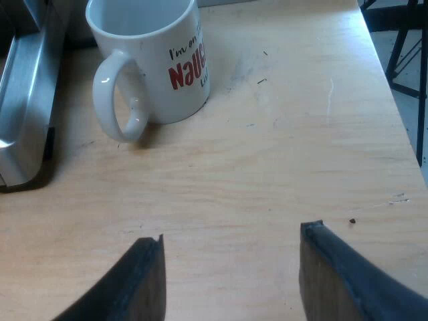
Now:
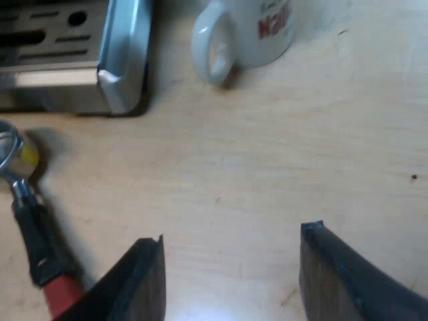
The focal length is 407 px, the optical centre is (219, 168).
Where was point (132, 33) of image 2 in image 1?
[29, 95]
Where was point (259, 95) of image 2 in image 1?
[180, 150]
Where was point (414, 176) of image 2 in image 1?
[353, 221]
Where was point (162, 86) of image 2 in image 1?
[70, 151]
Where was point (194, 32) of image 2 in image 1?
[96, 83]
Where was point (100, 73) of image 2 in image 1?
out of view
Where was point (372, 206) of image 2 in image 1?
hidden
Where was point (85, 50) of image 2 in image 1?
out of view
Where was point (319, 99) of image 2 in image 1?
[245, 149]
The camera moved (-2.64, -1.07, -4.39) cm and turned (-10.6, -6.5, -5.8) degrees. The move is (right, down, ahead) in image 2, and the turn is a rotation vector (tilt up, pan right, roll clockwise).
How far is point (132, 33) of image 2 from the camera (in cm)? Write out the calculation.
In image 1: (29, 95)
Lens distortion: small
Without the rotation = (29, 95) rotated by (10.6, 6.5, 5.8) degrees = (86, 2)
Parallax in x = 86 - 132 = -46 px
Pixels from centre = 86 - 219 = -133 px
Depth = (focal length * move right - pixels from centre * move ahead) / parallax = (407 * (-2.64) - (-133) * (-4.39)) / (-46) = (-1074.48 - 583.87) / (-46) = -1658.35 / (-46) = 36.1 cm
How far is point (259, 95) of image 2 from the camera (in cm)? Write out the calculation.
In image 1: (180, 150)
Lens distortion: small
Without the rotation = (180, 150) rotated by (10.6, 6.5, 5.8) degrees = (232, 72)
Parallax in x = 232 - 259 = -27 px
Pixels from centre = 232 - 219 = 13 px
Depth = (focal length * move right - pixels from centre * move ahead) / parallax = (407 * (-2.64) - 13 * (-4.39)) / (-27) = (-1074.48 - (-57.07)) / (-27) = -1017.41 / (-27) = 37.7 cm
